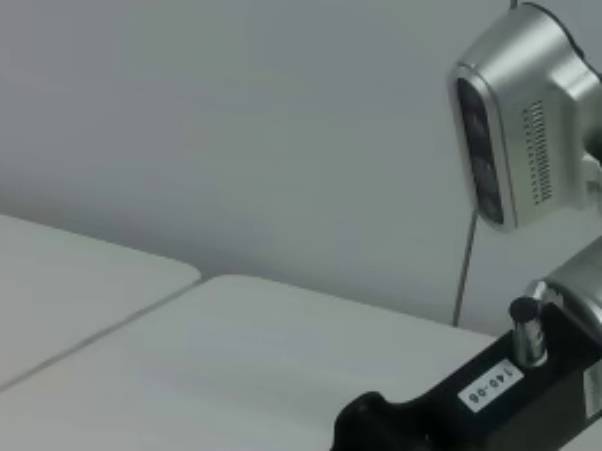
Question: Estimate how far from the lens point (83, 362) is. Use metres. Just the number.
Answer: 0.748

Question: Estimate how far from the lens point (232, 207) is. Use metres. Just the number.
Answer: 0.960

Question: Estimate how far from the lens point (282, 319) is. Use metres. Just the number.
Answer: 0.866

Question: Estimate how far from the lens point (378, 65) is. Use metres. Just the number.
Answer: 0.911

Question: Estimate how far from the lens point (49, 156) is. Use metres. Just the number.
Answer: 0.991

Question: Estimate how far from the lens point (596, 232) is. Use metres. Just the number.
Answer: 0.892

